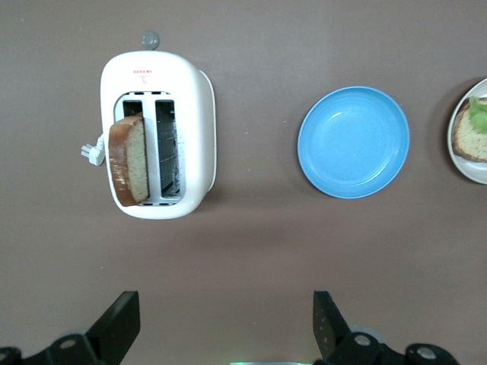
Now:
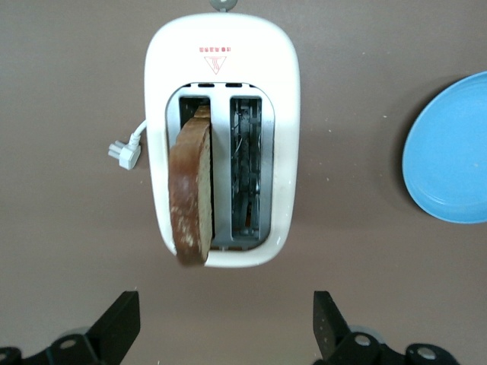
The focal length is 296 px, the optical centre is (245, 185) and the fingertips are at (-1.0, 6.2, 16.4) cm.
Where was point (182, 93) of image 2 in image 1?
[124, 98]
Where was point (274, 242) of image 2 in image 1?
[189, 198]
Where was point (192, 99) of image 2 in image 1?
[132, 103]
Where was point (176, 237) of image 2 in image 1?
[113, 178]
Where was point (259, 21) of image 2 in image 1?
[170, 54]
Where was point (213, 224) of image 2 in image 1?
[148, 187]
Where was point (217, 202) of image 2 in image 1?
[150, 171]
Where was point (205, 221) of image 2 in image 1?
[138, 178]
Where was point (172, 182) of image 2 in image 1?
[110, 144]
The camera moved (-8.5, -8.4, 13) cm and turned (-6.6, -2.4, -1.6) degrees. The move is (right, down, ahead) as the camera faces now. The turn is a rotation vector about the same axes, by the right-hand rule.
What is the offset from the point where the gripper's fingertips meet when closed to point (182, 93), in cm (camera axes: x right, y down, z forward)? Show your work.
Same point in image 1: (124, 98)
Lens distortion: small
Corrected for the turn = (124, 98) rotated by (6.6, 2.4, 1.6) degrees = (136, 58)
Parallax in x = 136 - 182 = -46 px
Pixels from centre = 136 - 245 = -109 px
Depth = (focal length * move right - pixels from centre * move ahead) / parallax = (296 * (-8.5) - (-109) * 13) / (-46) = (-2516 - (-1417)) / (-46) = -1099 / (-46) = 23.9 cm
Right of the camera = (x - centre x) * depth / focal length = (182 - 245) * 23.9 / 296 = -5.1 cm
Down from the camera = (y - centre y) * depth / focal length = (93 - 185) * 23.9 / 296 = -7.4 cm
Offset = (right, down, depth) - fingertips = (-5.1, -7.4, 23.9) - (-1.0, 6.2, 16.4) = (-4.1, -13.6, 7.5) cm
Would the fingertips close on that exact spot? no
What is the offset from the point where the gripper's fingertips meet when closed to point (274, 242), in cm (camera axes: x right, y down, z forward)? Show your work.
Same point in image 1: (189, 198)
Lens distortion: small
Corrected for the turn = (189, 198) rotated by (6.6, 2.4, 1.6) degrees = (202, 162)
Parallax in y = 162 - 242 = -80 px
Pixels from centre = 162 - 185 = -23 px
Depth = (focal length * move down - pixels from centre * move ahead) / parallax = (296 * (-8.4) - (-23) * 13) / (-80) = (-2486.4 - (-299)) / (-80) = -2187.4 / (-80) = 27.3 cm
Right of the camera = (x - centre x) * depth / focal length = (274 - 245) * 27.3 / 296 = 2.7 cm
Down from the camera = (y - centre y) * depth / focal length = (242 - 185) * 27.3 / 296 = 5.3 cm
Offset = (right, down, depth) - fingertips = (2.7, 5.3, 27.3) - (-1.0, 6.2, 16.4) = (3.7, -0.9, 10.9) cm
Would the fingertips close on that exact spot? no
